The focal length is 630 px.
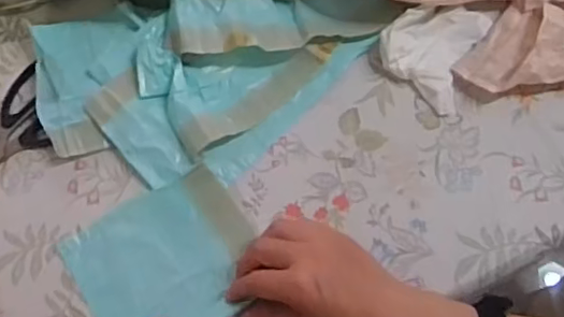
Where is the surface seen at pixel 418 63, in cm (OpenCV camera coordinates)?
(12.3, -8.6, 57.0)

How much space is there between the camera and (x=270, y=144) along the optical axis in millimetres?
565

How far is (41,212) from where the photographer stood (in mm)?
555

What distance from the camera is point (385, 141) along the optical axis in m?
0.560

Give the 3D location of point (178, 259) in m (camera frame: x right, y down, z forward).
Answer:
(-0.085, 0.084, 0.527)

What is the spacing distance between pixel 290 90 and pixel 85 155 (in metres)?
0.193

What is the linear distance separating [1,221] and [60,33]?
18.5 centimetres

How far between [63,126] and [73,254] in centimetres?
11.4

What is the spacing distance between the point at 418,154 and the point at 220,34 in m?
0.204

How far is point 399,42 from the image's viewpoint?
57.5cm

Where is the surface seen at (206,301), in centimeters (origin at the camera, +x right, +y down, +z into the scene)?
(-6.1, 11.5, 51.3)

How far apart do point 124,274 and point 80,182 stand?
0.319 feet

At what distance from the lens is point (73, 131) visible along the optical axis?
560mm

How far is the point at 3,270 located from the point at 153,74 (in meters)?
0.209

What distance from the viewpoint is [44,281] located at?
533mm

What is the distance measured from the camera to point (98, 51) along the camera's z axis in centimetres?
60.1

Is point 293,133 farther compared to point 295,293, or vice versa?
point 293,133

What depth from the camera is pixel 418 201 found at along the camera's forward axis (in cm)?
53.9

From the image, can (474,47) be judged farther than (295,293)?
Yes

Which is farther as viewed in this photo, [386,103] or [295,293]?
[386,103]

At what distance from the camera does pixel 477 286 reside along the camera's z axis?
0.510 m
